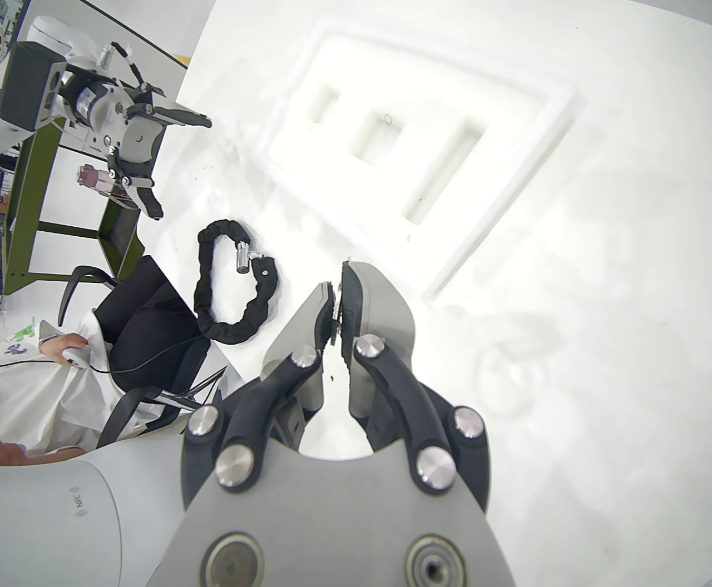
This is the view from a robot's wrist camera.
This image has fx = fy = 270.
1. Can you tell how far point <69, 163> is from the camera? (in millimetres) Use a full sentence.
From the lens, point <69, 163> is about 2074 millimetres away.
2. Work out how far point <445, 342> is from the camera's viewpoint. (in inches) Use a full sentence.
Point <445, 342> appears at a camera distance of 10.7 inches.
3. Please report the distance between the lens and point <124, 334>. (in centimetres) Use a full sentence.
The camera is separated from point <124, 334> by 67.3 centimetres.
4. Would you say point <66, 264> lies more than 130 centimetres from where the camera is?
yes
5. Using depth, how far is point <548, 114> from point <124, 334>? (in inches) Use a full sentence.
Measured point to point, point <548, 114> and point <124, 334> are 35.9 inches apart.
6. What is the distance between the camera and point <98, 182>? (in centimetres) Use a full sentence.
In camera coordinates, point <98, 182> has a depth of 84.3 centimetres.
